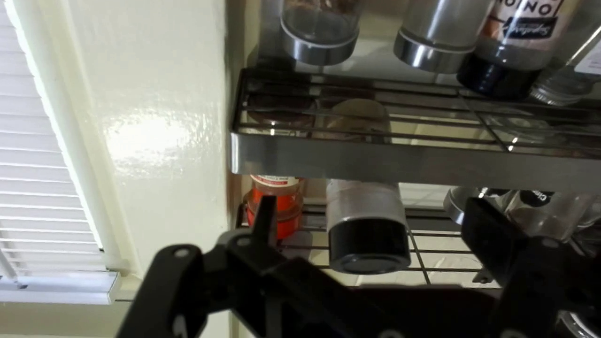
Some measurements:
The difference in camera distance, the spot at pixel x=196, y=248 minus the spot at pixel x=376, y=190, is -78 millimeters.
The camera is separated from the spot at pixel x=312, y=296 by 83 millimeters.
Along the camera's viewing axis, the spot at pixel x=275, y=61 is 226 millimeters out.
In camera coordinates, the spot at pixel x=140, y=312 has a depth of 83 millimeters.
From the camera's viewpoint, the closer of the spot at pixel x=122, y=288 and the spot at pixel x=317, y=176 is the spot at pixel x=317, y=176.
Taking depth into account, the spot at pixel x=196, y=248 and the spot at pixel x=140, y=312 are 29 millimeters apart.
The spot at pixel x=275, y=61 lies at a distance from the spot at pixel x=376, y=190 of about 108 millimeters.
